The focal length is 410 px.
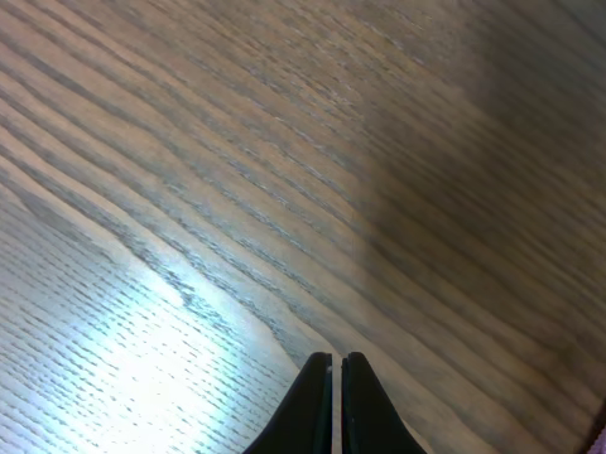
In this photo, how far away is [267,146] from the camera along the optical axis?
0.17m

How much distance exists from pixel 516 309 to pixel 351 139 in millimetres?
104

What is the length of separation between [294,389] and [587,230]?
16.1cm

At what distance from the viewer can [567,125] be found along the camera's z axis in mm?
168

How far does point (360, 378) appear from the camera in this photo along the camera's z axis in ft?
0.25

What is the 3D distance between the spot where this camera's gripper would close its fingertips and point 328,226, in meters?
0.09

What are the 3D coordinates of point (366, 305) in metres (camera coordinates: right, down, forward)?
(0.028, 0.034, 0.175)

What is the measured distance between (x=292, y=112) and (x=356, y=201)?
46 millimetres

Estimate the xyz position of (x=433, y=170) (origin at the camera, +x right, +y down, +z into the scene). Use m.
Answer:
(0.056, -0.024, 0.171)

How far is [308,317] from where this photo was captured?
0.18 metres

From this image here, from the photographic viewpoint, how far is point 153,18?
0.567 feet

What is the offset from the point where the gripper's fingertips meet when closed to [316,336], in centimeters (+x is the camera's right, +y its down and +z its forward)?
(0.0, 1.3, 8.2)

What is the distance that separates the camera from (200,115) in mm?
174

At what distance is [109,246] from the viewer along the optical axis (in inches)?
7.01

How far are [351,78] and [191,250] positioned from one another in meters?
0.10

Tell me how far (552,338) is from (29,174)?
0.23 meters

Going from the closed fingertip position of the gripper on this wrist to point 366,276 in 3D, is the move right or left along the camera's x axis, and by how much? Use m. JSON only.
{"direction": "right", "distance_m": 0.021}

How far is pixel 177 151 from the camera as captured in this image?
0.17 meters

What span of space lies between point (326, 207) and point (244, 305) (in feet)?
0.18

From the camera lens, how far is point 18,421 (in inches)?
7.21

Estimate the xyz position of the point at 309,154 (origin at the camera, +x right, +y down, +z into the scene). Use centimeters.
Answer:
(0.3, -3.1, 17.3)

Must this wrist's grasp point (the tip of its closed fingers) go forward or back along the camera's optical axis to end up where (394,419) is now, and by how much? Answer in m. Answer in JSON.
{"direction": "back", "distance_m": 0.033}
